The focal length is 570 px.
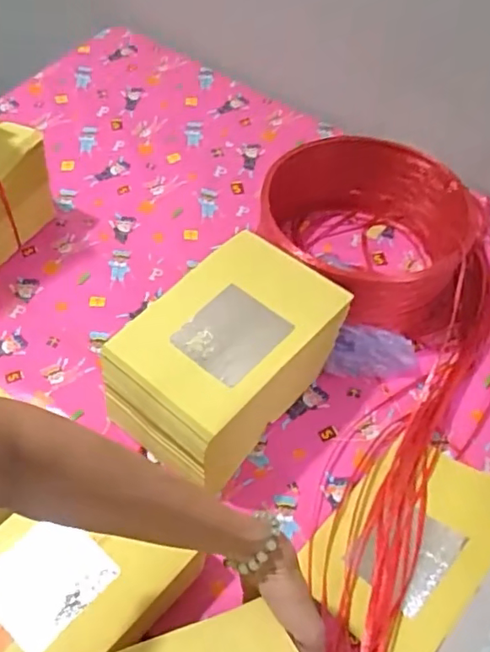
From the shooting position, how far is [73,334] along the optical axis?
74.9 centimetres

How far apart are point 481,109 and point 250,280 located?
0.555 metres

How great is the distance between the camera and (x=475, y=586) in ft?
1.871

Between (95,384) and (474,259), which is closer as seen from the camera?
(95,384)

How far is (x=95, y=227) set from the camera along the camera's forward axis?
86.6 cm

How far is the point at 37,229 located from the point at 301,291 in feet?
1.424

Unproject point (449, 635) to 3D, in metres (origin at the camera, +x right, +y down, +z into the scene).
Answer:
(0.205, 0.310, 0.561)

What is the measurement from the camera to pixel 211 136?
997 mm

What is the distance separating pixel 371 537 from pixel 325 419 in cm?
15.0

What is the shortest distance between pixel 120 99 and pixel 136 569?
0.804m

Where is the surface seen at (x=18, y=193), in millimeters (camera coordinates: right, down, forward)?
(-308, -179, 786)

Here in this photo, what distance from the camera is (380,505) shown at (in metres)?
0.645

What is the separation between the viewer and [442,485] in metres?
0.651

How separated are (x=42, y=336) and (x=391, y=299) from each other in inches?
17.37

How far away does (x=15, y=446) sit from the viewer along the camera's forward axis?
1.009 ft

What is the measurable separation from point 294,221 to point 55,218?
360 mm

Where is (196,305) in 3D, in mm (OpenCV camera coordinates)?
(-53, -21, 623)

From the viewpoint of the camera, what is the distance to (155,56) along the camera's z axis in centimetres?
109.7

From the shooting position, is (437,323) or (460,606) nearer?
(460,606)

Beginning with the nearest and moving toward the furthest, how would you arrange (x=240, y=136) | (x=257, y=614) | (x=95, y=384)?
(x=257, y=614)
(x=95, y=384)
(x=240, y=136)

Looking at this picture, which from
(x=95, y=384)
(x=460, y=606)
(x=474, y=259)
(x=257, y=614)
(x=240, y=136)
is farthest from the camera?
(x=240, y=136)

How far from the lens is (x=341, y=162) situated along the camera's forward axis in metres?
0.852
